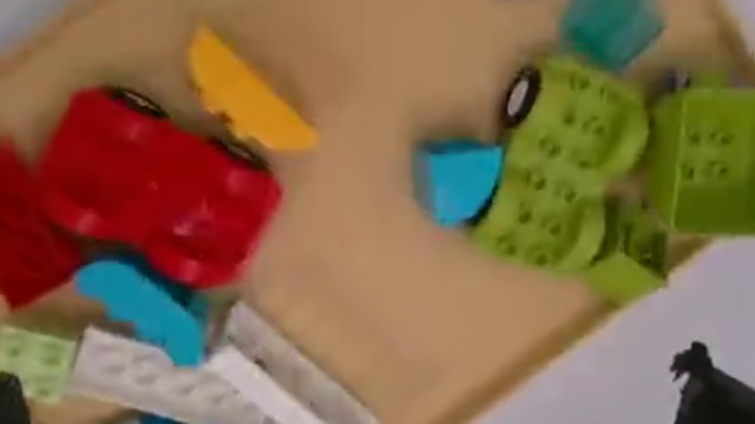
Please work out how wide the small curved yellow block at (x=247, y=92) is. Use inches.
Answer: roughly 1.0 in
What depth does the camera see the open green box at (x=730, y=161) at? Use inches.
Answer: Maybe 12.0 in.
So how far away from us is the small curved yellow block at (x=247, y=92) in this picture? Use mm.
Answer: Approximately 270 mm.
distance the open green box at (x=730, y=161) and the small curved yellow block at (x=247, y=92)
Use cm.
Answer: Just about 21.9 cm.
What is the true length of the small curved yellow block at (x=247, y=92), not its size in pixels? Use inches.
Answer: I'd put the small curved yellow block at (x=247, y=92) at 2.4 in.
